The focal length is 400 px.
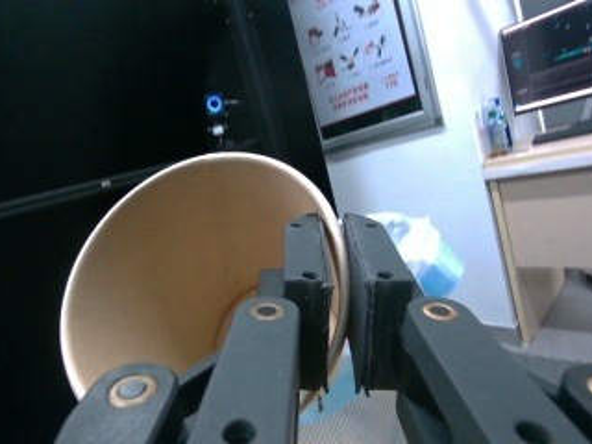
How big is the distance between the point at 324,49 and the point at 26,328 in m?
1.500

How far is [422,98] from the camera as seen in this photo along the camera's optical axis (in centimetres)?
150.3

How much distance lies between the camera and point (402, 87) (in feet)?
5.061

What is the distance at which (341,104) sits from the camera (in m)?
1.758

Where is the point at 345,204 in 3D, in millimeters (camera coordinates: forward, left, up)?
(1940, -236, 85)

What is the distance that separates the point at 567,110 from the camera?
6.160 ft

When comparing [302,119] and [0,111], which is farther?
[302,119]

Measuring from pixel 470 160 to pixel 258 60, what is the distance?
930mm

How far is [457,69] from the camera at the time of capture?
1.407 metres

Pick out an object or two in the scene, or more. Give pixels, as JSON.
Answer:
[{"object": "cup", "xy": [184, 278]}]

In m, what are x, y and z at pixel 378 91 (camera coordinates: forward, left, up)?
(1.621, -0.333, 0.527)

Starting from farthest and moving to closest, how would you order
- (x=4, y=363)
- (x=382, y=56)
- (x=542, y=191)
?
(x=382, y=56) > (x=542, y=191) > (x=4, y=363)

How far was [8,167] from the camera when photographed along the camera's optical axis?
1142 millimetres

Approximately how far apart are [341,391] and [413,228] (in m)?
0.146

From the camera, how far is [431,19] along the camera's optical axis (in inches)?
55.51

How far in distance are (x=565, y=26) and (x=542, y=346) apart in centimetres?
121.0

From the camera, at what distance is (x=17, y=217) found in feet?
3.789

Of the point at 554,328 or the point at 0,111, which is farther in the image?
the point at 554,328
